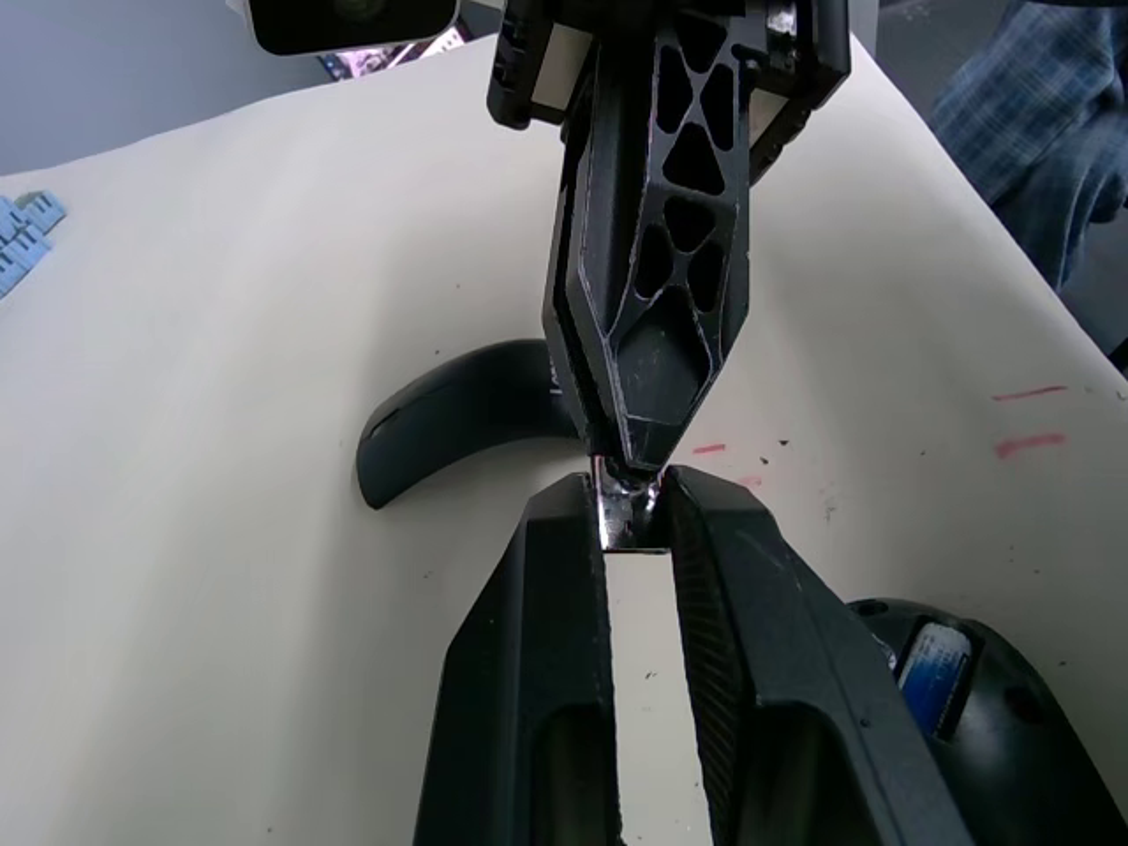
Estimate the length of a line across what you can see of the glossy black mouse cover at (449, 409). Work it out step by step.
Actual size ≈ 3.5 cm
Endpoints: (434, 368), (466, 456)
Size in the image = √((466 - 434)² + (456 - 368)²) = 94 px
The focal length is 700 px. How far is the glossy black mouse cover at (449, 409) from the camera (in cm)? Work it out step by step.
Distance = focal length · actual size / size in the image = 700 · 3.5 / 94 = 26.1 cm
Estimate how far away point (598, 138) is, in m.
0.12
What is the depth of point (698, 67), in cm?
11.7
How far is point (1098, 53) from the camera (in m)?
0.59
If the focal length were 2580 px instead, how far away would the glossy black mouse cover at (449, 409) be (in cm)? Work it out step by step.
Distance = focal length · actual size / size in the image = 2580 · 3.5 / 94 = 96.1 cm
